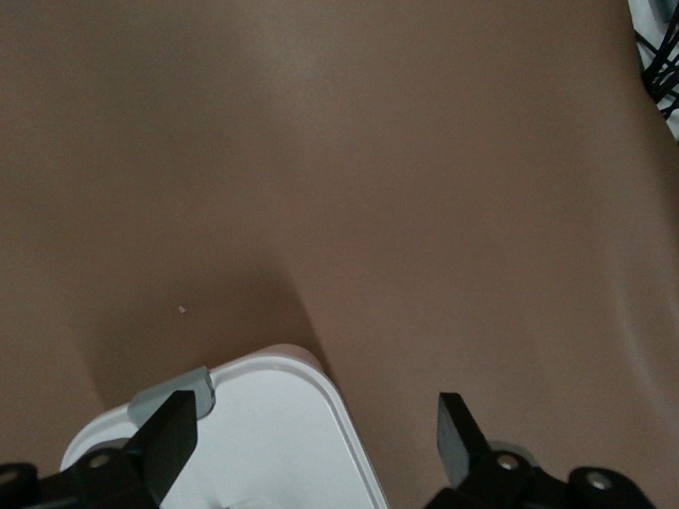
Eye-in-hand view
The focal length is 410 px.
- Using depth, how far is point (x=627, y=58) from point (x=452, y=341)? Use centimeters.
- Approx. 37.5 centimeters
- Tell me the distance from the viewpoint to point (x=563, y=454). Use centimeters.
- Approx. 48.2 centimeters
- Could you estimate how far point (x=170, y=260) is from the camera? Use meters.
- Approx. 0.457 meters
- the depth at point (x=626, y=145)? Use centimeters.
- Approx. 46.4 centimeters
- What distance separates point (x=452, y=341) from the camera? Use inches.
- Approx. 18.5 inches
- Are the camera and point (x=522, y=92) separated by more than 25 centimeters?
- Yes
